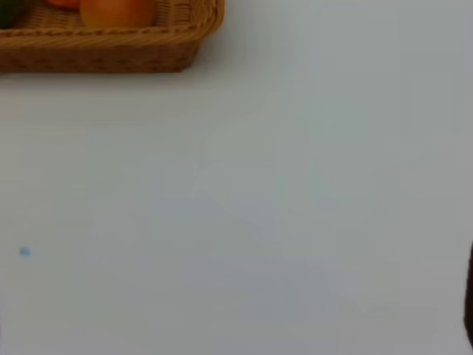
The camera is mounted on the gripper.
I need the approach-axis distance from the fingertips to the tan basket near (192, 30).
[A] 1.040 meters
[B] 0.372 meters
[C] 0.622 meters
[B] 0.372 meters
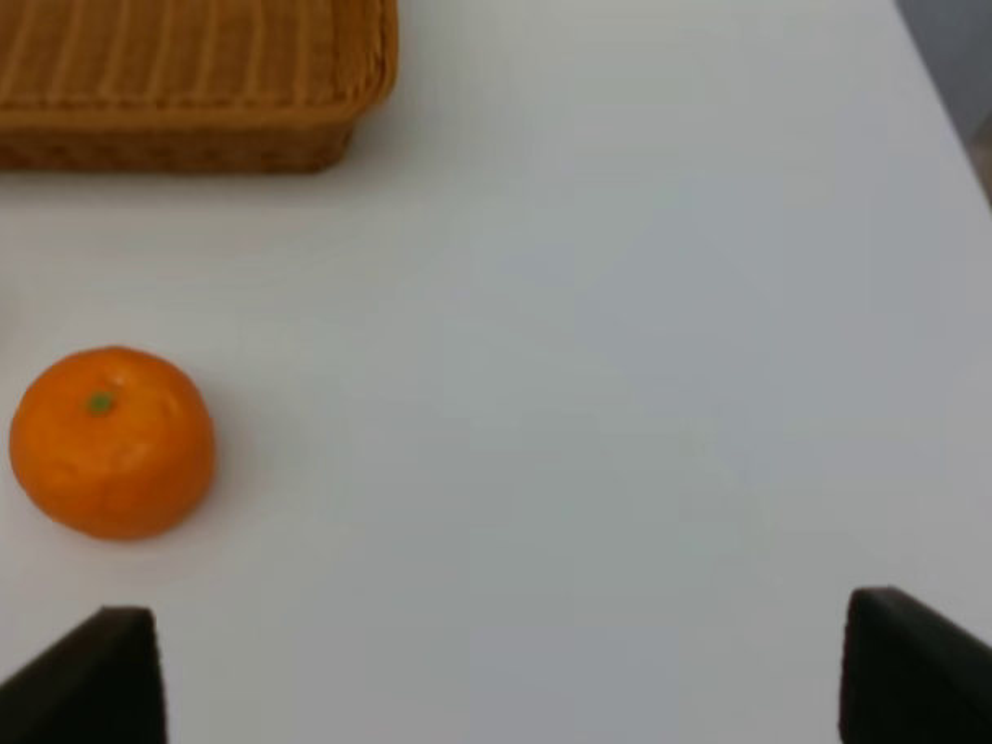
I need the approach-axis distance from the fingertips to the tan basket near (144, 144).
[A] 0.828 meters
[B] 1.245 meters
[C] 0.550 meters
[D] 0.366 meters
[D] 0.366 meters
